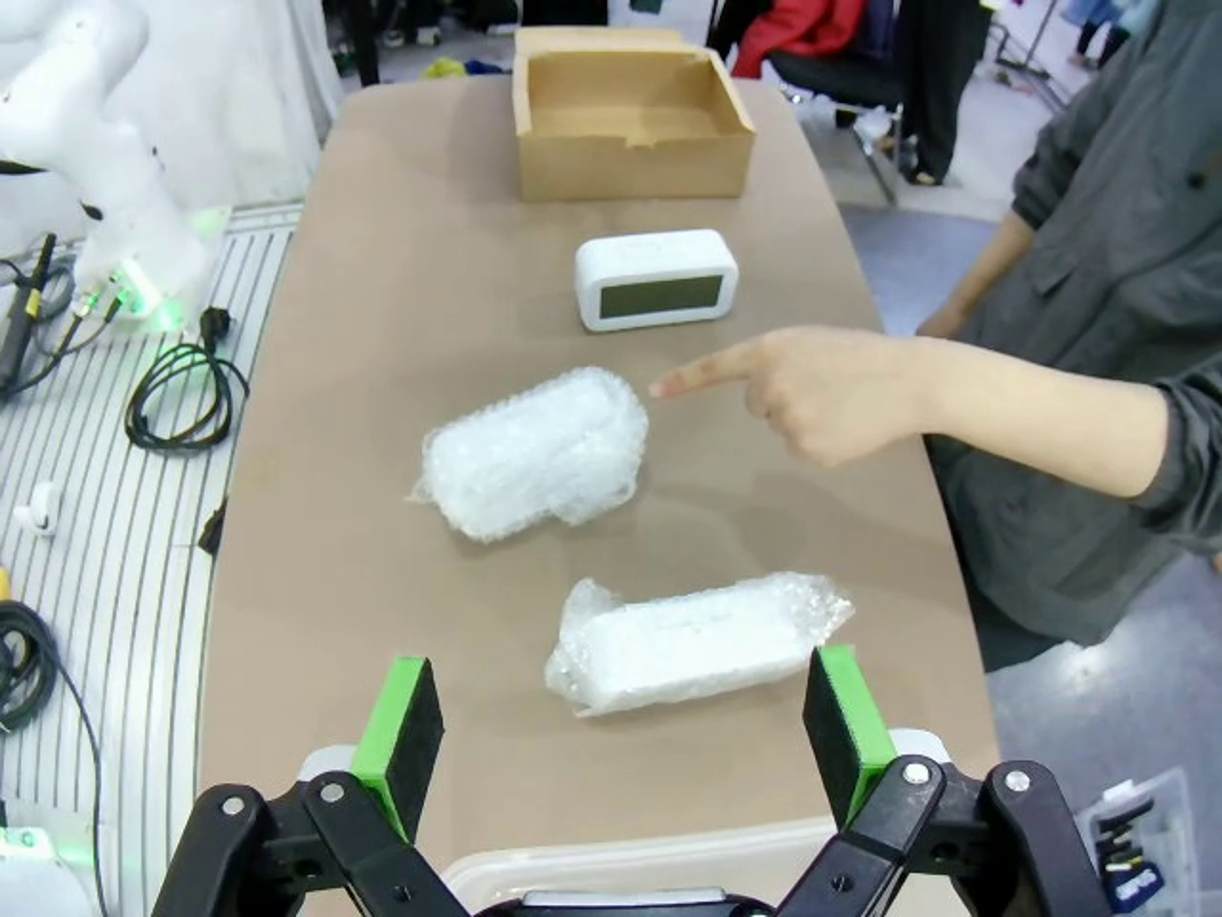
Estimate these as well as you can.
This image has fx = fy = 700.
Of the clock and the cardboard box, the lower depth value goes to the clock.
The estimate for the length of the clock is 138 millimetres.
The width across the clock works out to 81 millimetres.
